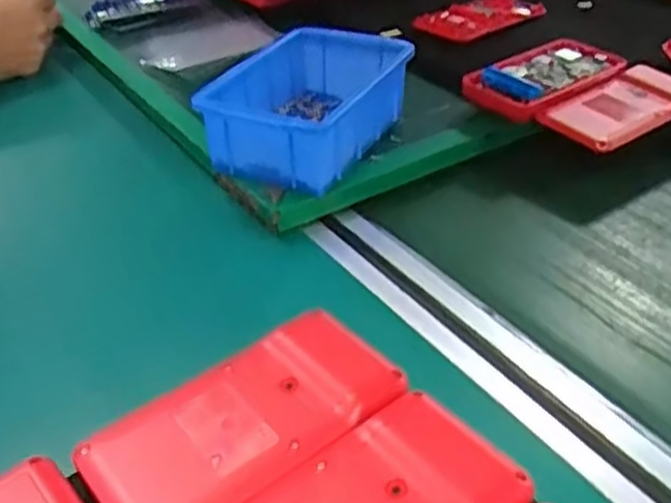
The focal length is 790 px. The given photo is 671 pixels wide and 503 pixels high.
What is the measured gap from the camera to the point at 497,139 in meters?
0.568

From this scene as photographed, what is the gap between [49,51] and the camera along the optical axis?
695mm

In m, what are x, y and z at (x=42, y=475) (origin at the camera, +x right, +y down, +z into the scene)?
(-0.104, 0.079, 0.280)

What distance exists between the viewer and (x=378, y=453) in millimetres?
285

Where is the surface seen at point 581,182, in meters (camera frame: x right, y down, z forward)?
(0.163, -0.046, 0.523)

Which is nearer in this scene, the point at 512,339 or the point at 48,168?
the point at 512,339

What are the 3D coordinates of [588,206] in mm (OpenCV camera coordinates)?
(166, -30, 517)

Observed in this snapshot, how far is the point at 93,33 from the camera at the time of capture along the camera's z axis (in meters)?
0.730

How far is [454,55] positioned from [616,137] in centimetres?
22.2

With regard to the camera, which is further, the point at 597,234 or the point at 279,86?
the point at 279,86

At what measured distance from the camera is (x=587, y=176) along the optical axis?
52.4 cm

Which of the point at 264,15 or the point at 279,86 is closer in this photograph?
the point at 279,86

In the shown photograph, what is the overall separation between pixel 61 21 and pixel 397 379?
22.25 inches

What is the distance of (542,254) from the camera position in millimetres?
482

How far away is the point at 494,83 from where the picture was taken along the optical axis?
1.877ft

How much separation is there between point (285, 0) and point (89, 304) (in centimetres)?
34.4

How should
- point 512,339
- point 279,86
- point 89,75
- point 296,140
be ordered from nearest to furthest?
point 512,339, point 296,140, point 279,86, point 89,75

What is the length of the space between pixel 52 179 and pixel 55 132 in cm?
3.9

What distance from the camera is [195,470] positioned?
0.938 feet

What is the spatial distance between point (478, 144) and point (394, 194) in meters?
0.083

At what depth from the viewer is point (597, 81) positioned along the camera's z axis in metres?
0.582

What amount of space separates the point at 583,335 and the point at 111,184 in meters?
0.395

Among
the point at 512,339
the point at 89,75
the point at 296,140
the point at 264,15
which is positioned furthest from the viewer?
the point at 264,15
